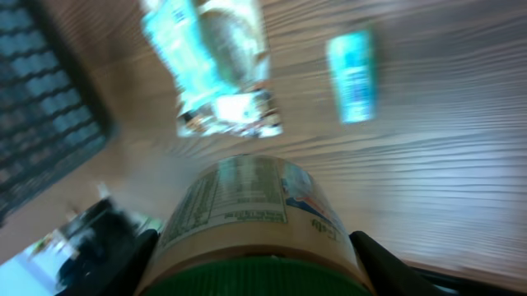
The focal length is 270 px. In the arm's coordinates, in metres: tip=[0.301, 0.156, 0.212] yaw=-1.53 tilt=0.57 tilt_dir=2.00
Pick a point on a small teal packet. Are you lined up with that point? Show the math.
Small teal packet: at (350, 58)
Spot straight below the gripper: (372, 78)
Offset right in the picture ≈ -0.018 m
Offset up in the picture ≈ 0.016 m
Picture right, in the arm's axes = (cos(yaw), sin(yaw)) = (cos(-1.53), sin(-1.53)) = (0.041, -0.999)
Picture up, in the arm's axes = (-sin(yaw), cos(yaw)) = (0.999, 0.041)
Move = offset right × picture right + offset up × picture up = -0.018 × (0.041, -0.999) + 0.016 × (0.999, 0.041) = (0.015, 0.019) m
Target = tip + move = (0.301, 0.156) + (0.015, 0.019) = (0.316, 0.175) m
Distance to move = √(0.015² + 0.019²) = 0.024 m
Lined up (within 0.02 m)? 0.024 ≥ 0.02, so no
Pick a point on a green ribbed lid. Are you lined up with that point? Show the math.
Green ribbed lid: at (253, 275)
Spot straight below the gripper: (372, 78)
Offset right in the picture ≈ 0.013 m (measured parallel to the ground, though from here the point appears left of the landing spot)
Offset up in the picture ≈ 0.029 m (measured parallel to the ground, though from here the point appears below the landing spot)
Picture right, in the arm's axes = (cos(yaw), sin(yaw)) = (cos(-1.53), sin(-1.53)) = (0.041, -0.999)
Picture up, in the arm's axes = (-sin(yaw), cos(yaw)) = (0.999, 0.041)
Move = offset right × picture right + offset up × picture up = 0.013 × (0.041, -0.999) + 0.029 × (0.999, 0.041) = (0.030, -0.012) m
Target = tip + move = (0.301, 0.156) + (0.030, -0.012) = (0.331, 0.144) m
Distance to move = √(0.030² + (-0.012)²) = 0.032 m
Lined up (within 0.02 m)? 0.032 ≥ 0.02, so no
